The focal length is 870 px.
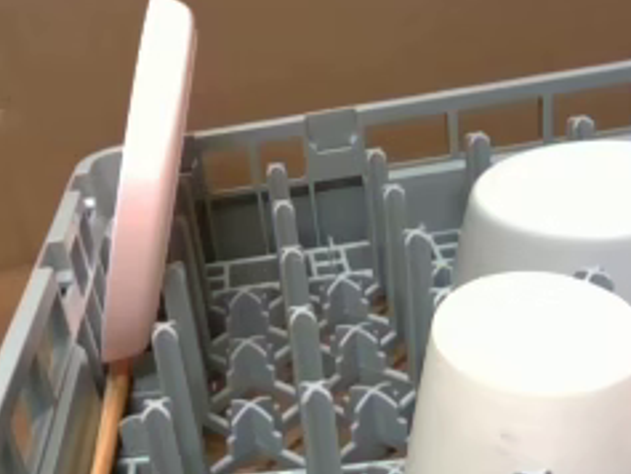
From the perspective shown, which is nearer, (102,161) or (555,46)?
(102,161)

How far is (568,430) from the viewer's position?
24.4cm

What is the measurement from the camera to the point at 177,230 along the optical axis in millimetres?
409

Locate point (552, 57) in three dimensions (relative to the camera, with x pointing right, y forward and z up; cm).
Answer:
(14.9, 61.2, 11.6)

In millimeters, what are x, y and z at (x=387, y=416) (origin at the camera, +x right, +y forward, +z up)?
(29, 381, -77)

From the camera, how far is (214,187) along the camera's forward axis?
53.2 centimetres

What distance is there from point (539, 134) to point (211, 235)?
0.657 feet

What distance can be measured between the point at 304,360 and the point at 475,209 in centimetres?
11.7

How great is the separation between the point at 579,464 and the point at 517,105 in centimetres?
32.1

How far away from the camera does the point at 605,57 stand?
619 millimetres

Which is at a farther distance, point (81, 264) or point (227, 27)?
point (227, 27)

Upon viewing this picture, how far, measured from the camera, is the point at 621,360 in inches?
9.81

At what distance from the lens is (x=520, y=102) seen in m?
0.53

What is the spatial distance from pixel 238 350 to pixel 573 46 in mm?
327

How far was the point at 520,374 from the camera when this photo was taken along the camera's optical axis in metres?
0.25

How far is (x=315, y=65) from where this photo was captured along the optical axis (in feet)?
1.94

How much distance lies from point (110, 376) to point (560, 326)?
0.22 metres

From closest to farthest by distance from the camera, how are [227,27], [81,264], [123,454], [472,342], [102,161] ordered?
[472,342], [123,454], [81,264], [102,161], [227,27]

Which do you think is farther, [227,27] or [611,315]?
[227,27]

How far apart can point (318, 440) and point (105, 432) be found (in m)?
0.12

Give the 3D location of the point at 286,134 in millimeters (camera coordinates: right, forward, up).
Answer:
(-20, 517, 60)

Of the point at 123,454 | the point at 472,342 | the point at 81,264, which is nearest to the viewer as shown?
the point at 472,342

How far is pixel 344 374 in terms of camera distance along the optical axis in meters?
0.43
